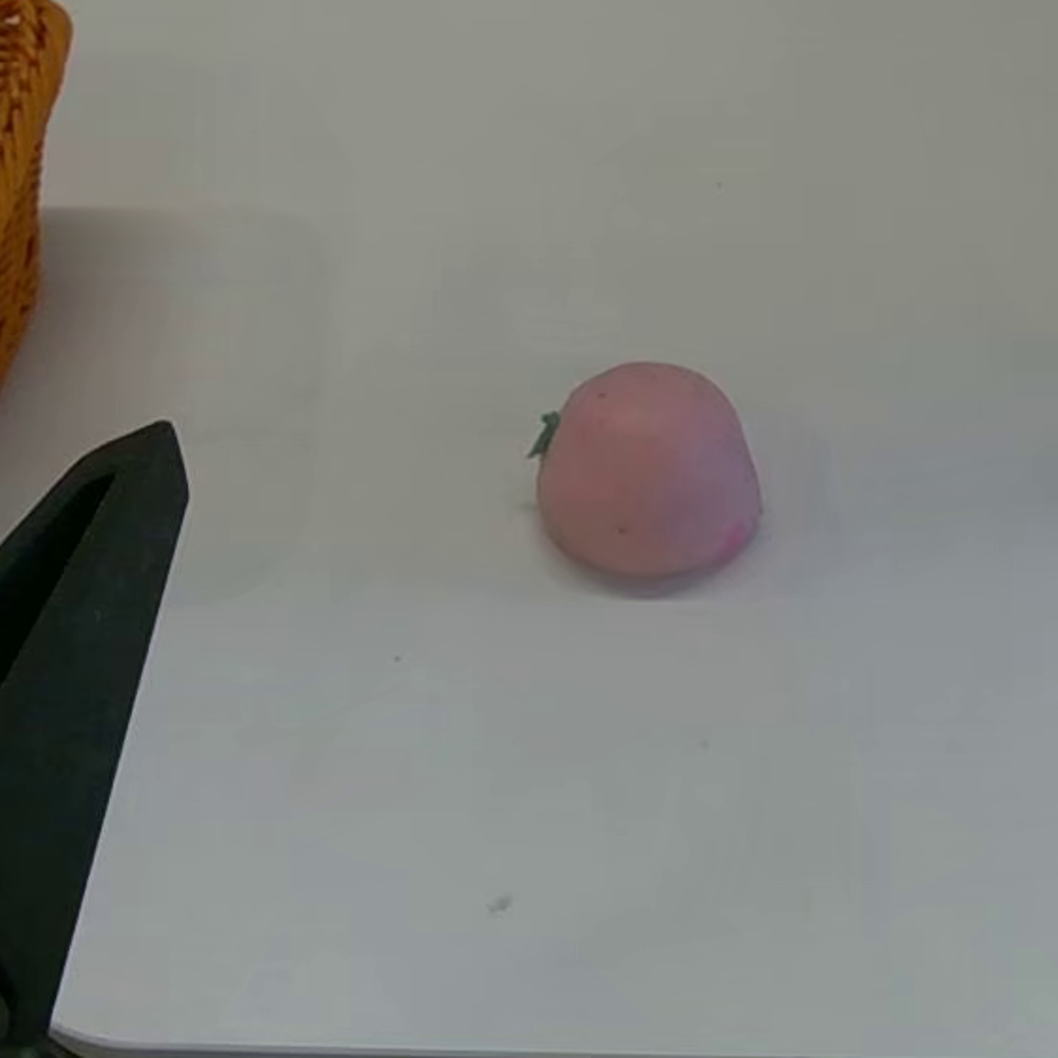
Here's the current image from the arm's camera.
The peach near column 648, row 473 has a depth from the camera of 31.7 cm.
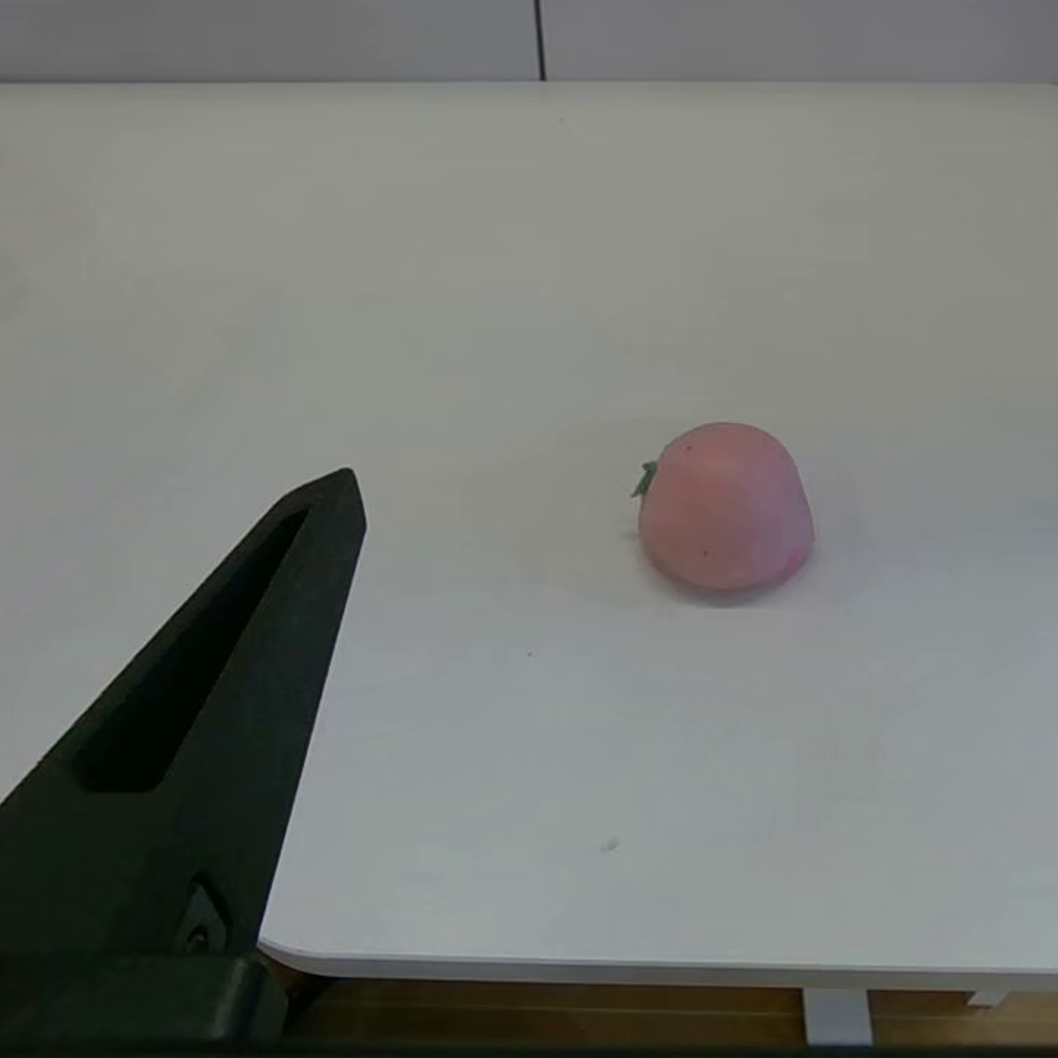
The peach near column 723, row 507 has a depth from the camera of 31.6 cm.
